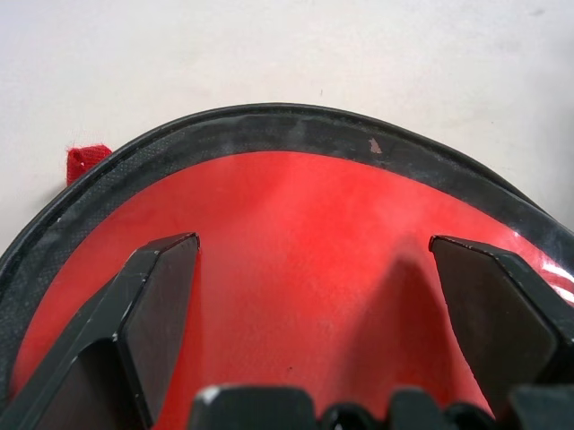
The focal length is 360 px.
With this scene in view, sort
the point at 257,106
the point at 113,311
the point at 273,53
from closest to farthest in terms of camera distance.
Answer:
the point at 113,311 → the point at 257,106 → the point at 273,53

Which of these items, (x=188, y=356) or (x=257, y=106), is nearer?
(x=188, y=356)

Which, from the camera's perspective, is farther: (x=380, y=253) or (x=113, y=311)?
(x=380, y=253)

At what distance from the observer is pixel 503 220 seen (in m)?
0.119

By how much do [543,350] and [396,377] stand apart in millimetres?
41

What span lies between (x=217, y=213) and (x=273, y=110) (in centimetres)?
4.7

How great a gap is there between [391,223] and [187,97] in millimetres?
106

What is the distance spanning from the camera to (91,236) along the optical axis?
0.103 meters

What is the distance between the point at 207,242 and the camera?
108 millimetres

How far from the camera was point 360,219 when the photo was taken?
0.385ft

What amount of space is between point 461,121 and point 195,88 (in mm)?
126

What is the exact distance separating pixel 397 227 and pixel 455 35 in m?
0.155

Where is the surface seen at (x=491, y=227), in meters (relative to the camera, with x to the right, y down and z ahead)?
(0.069, 0.004, 0.118)

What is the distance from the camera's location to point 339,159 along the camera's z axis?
129mm

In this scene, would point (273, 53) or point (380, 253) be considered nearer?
point (380, 253)

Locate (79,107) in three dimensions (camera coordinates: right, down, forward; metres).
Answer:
(-0.088, -0.047, 0.149)

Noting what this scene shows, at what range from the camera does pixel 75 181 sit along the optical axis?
0.351ft

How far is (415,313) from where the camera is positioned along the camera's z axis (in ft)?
0.334

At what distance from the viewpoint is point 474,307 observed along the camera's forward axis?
0.268ft

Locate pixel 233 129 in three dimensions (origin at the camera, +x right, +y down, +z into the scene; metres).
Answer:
(-0.019, -0.032, 0.128)

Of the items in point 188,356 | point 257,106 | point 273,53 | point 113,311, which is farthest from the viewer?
point 273,53

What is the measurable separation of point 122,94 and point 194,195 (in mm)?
76

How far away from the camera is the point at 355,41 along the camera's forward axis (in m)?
0.196
